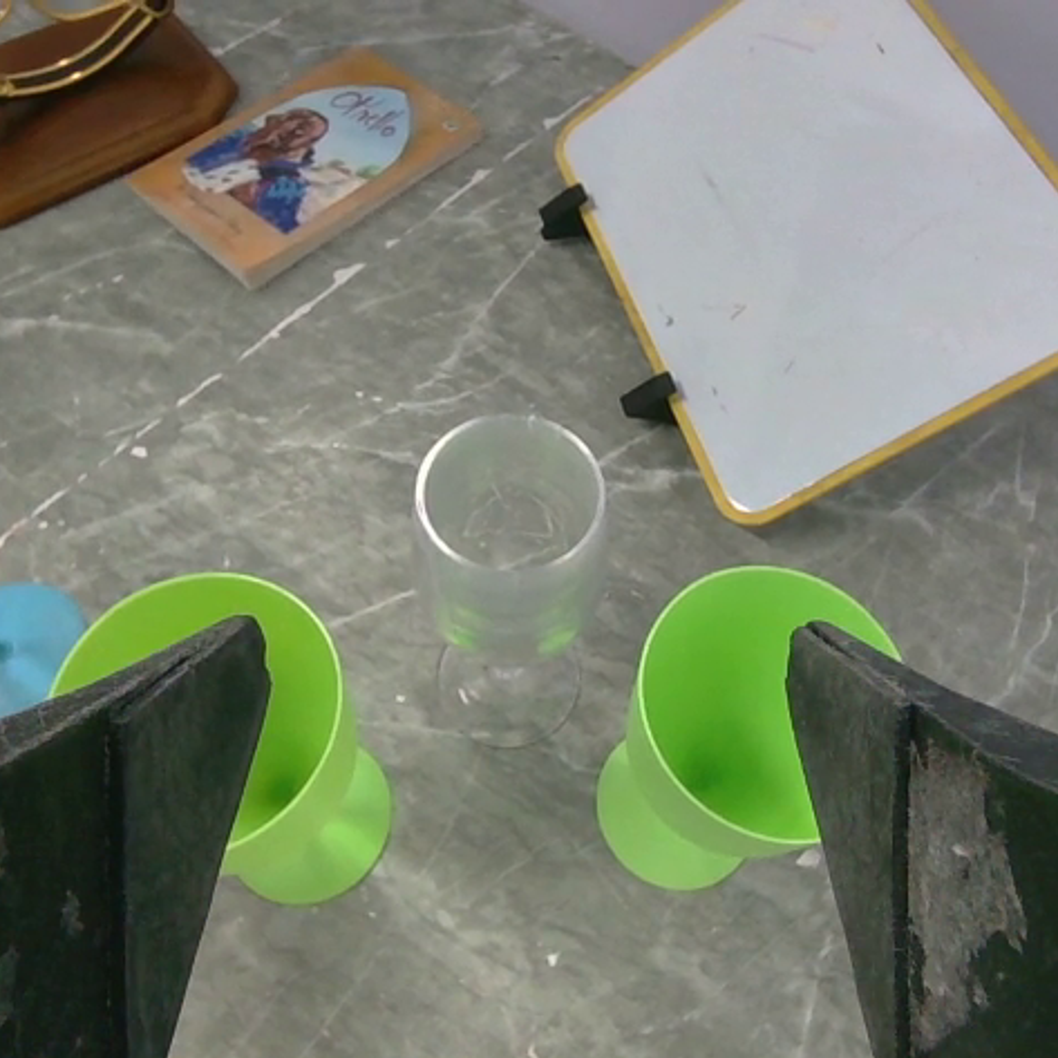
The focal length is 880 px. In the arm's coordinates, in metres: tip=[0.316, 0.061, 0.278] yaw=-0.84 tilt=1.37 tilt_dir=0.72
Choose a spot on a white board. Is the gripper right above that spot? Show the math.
White board: pixel (844, 244)
Going straight down, the gripper lands at: (521, 853)
Offset right in the image: about 0.158 m
Offset up in the image: about 0.284 m
Image right, in the arm's axes = (cos(yaw), sin(yaw)) = (cos(-0.84), sin(-0.84)) = (0.667, -0.745)
Image up, in the arm's axes = (-sin(yaw), cos(yaw)) = (0.745, 0.667)
Move = offset right * image right + offset up * image up = 0.158 * (0.667, -0.745) + 0.284 * (0.745, 0.667) = (0.317, 0.072) m
Target = tip + move = (0.316, 0.061) + (0.317, 0.072) = (0.633, 0.133) m
Distance to move = sqrt(0.317^2 + 0.072^2) = 0.325 m
Lined up (within 0.02 m)? 0.325 >= 0.02, so no
